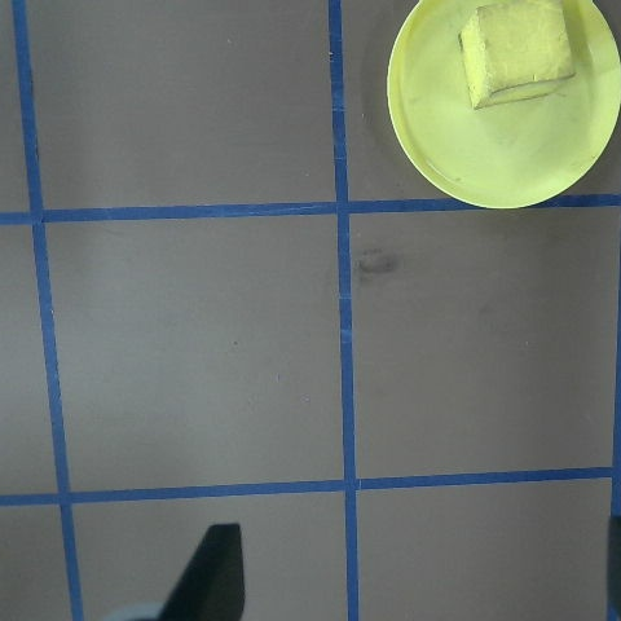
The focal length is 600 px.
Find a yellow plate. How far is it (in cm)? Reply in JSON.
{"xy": [476, 155], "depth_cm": 48.6}
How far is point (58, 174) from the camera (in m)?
0.48
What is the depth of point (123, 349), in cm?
49.9
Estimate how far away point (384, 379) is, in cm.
51.5
